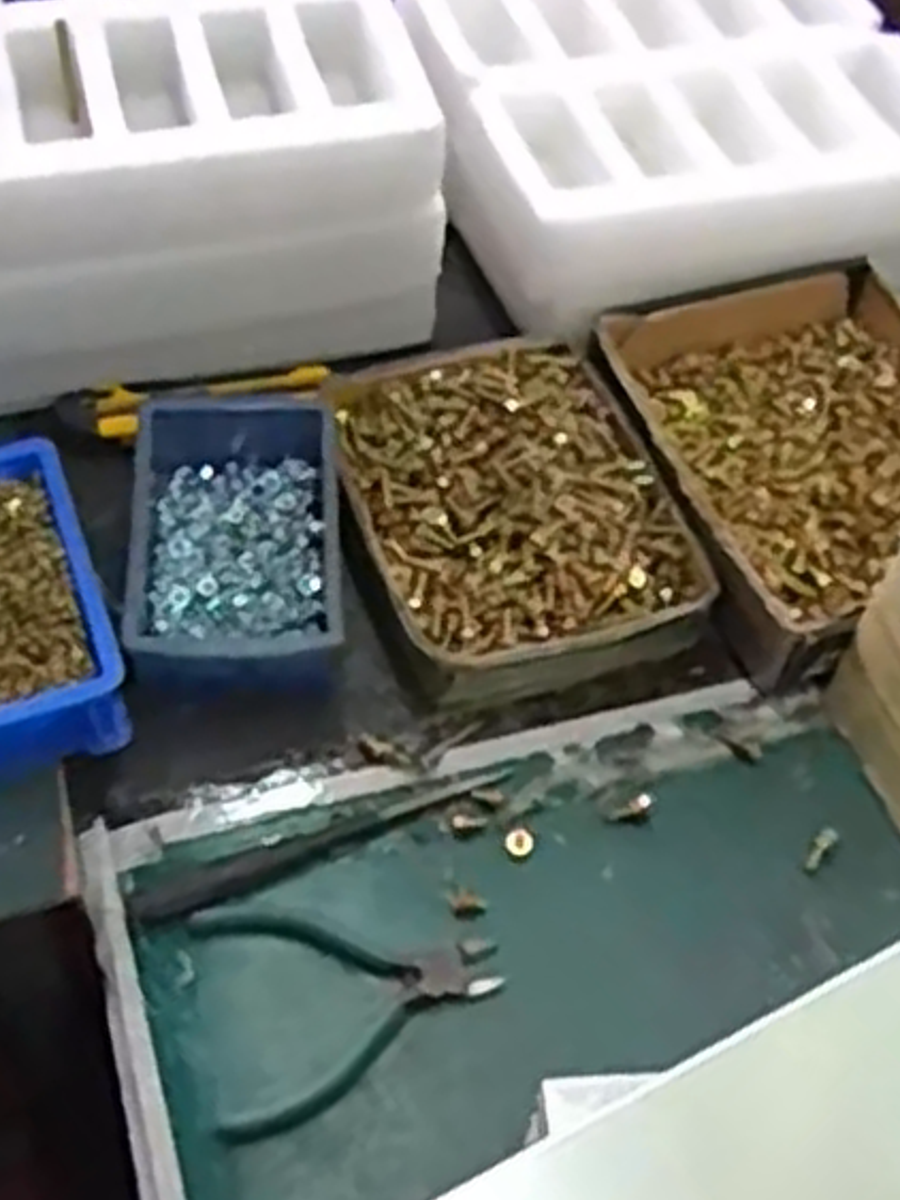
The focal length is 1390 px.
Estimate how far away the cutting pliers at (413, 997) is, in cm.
52.5
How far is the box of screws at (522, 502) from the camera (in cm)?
66.1
